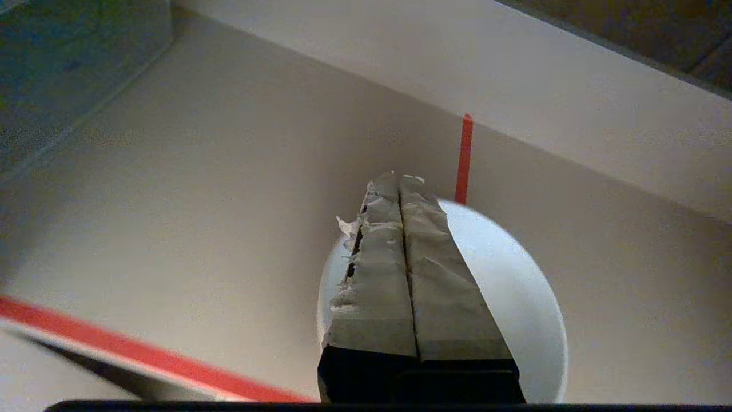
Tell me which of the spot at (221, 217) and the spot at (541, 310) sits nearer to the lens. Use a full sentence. Comparing the spot at (221, 217) with the spot at (541, 310), the nearer to the camera is the spot at (541, 310).
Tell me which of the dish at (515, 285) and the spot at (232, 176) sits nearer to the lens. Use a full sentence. Comparing the dish at (515, 285) with the spot at (232, 176), the nearer to the camera is the dish at (515, 285).
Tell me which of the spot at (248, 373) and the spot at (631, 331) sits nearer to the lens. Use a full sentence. Comparing the spot at (248, 373) with the spot at (631, 331), the nearer to the camera is the spot at (248, 373).
